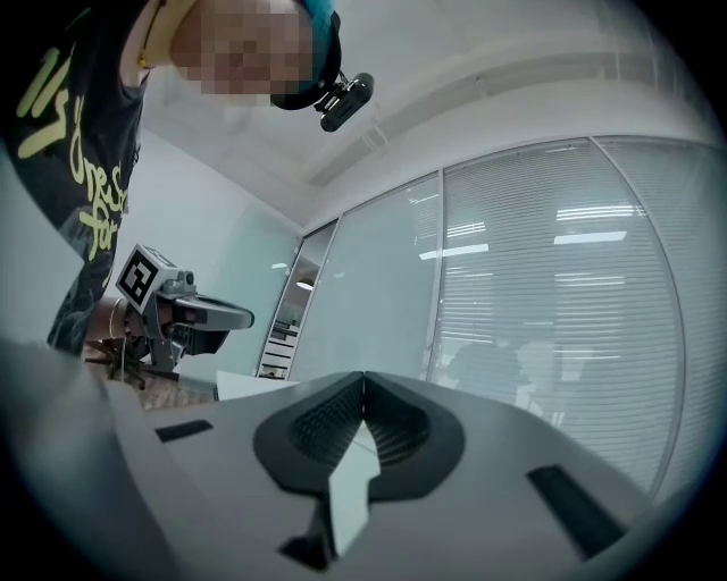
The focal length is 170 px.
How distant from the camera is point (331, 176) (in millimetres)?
2383

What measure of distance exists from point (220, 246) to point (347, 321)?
1657 millimetres

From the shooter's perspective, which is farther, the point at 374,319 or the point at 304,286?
the point at 304,286

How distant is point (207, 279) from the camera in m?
1.416

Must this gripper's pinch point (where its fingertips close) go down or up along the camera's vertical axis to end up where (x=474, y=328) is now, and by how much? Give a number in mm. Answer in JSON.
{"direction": "down", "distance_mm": 112}

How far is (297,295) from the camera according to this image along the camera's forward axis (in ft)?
6.597

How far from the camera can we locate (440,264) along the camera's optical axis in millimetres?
816

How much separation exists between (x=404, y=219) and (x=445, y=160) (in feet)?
2.162

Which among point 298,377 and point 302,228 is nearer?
point 298,377

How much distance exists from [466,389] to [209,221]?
2.541 m

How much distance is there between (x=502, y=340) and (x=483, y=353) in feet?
0.279

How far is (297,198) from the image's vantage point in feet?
7.483

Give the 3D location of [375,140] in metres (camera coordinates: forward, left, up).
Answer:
(1.851, -0.150, 1.933)

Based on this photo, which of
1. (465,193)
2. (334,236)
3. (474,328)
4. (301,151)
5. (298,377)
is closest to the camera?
(474,328)

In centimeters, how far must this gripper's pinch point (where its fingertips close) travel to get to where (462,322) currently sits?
68.2

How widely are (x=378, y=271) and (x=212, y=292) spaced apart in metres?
1.706

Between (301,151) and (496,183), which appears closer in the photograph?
(496,183)

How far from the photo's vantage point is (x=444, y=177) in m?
1.029

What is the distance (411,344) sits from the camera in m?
0.749

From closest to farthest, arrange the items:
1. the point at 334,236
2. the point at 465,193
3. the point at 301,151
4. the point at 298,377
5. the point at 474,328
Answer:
1. the point at 474,328
2. the point at 465,193
3. the point at 298,377
4. the point at 334,236
5. the point at 301,151

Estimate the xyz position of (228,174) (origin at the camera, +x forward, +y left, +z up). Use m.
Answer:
(1.643, 1.755, 1.465)

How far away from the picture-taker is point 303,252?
2144 mm

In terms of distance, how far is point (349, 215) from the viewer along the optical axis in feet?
5.394

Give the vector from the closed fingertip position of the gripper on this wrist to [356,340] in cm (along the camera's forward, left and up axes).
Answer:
(85.4, 3.9, -26.0)

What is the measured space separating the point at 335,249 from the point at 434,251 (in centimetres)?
91.5

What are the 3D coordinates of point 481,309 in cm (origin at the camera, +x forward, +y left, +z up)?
(61.2, -47.2, -9.1)

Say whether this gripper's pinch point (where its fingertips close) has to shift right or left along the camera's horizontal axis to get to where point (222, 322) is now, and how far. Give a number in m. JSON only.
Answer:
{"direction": "left", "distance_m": 0.159}
